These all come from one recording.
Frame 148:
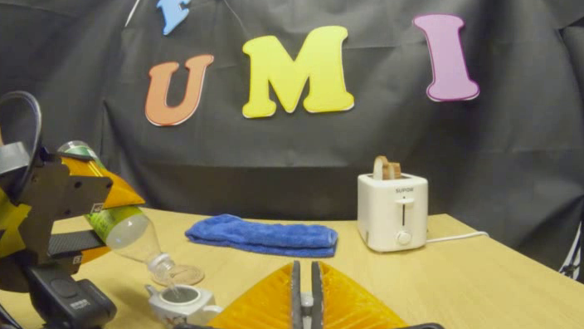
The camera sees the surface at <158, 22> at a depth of 99.5 cm.
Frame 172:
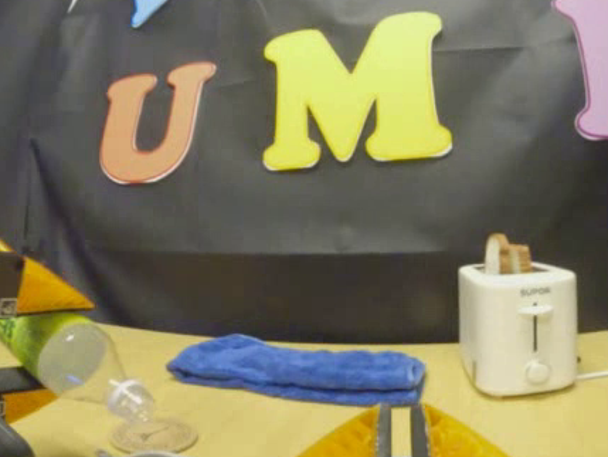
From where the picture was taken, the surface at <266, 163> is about 84.3 cm away.
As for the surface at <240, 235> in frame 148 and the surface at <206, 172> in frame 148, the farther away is the surface at <206, 172> in frame 148.
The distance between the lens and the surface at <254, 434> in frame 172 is 43.8 cm.
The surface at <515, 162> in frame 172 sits 64.6 cm from the camera.
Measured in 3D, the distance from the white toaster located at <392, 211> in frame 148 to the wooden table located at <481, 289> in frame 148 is 24.4 cm.
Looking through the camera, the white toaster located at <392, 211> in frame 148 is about 47.5 cm away.
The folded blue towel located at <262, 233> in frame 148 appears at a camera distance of 56.8 cm.
